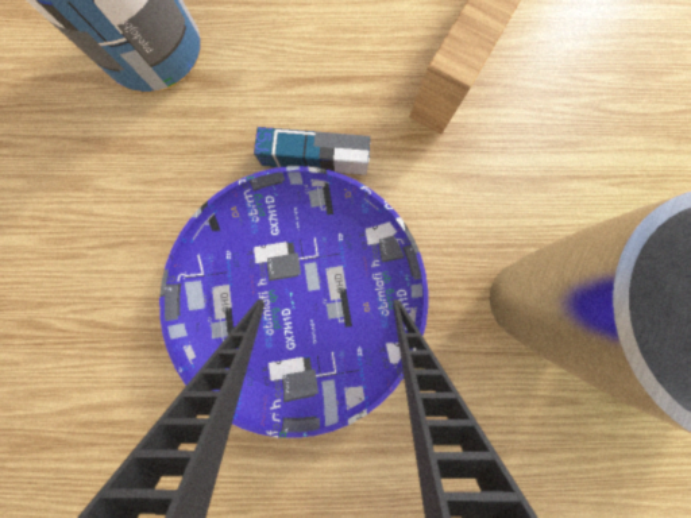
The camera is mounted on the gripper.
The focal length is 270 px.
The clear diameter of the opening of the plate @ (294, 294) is 15.6 cm.
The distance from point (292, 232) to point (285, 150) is 5.3 cm.
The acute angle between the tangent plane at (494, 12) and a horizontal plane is 0 deg.
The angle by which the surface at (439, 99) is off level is 90 deg.
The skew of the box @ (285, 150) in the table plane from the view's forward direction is 86 deg.
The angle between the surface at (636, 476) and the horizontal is 0 deg.
